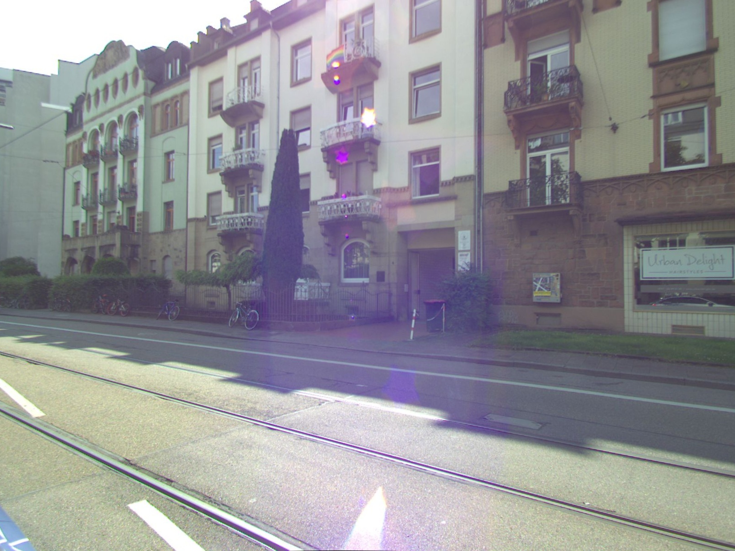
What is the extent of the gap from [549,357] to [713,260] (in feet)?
24.6

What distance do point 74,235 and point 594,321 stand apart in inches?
1664

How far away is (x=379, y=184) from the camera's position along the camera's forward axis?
20.7m

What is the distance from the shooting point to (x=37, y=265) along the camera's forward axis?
147 ft

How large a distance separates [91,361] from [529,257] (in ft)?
47.0

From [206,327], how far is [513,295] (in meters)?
11.8

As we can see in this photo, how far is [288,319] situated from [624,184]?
12.4 m

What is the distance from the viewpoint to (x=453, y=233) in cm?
1969

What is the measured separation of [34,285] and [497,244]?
29.5 metres

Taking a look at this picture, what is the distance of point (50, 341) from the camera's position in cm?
1230

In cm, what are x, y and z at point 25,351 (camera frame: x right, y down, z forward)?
(-814, 174, 1051)

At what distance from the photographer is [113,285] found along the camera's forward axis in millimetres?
25418

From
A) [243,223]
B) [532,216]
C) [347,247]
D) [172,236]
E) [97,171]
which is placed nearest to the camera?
[532,216]

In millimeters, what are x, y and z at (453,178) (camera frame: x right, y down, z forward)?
(3493, -3877, 19013)

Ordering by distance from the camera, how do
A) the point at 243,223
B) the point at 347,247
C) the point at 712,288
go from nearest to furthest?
the point at 712,288, the point at 347,247, the point at 243,223

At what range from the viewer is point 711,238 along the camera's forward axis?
1586cm

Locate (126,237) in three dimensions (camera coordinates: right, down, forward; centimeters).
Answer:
(-1688, -260, 3129)

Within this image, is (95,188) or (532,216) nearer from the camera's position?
(532,216)

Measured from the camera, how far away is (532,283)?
17096mm

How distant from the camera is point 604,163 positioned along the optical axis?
15.9m

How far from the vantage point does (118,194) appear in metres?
34.2

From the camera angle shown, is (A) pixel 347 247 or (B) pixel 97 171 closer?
(A) pixel 347 247
